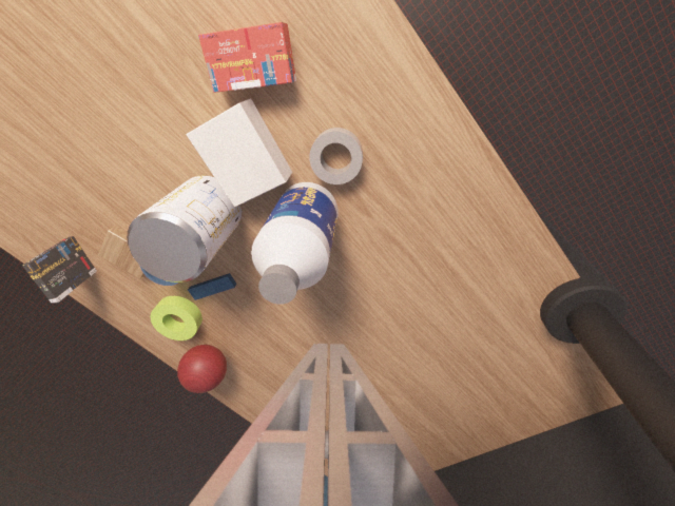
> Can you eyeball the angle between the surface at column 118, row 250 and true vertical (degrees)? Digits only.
90
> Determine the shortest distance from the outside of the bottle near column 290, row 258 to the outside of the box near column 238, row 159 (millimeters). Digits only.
13
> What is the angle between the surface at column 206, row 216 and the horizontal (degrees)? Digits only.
90
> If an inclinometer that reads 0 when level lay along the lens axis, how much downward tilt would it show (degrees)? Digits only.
60
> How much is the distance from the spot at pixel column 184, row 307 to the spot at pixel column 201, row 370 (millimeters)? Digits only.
89
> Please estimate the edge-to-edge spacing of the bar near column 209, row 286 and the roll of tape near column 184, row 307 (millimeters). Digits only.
15
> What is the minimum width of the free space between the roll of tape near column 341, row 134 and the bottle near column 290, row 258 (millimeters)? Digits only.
13
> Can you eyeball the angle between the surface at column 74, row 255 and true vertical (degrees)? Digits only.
0
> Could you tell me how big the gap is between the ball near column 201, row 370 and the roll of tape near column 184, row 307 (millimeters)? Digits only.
14
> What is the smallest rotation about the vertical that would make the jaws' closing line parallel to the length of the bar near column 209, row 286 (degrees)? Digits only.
24
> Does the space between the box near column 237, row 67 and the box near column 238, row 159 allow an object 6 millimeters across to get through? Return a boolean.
True
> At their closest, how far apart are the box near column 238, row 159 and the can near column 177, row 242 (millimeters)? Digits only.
6
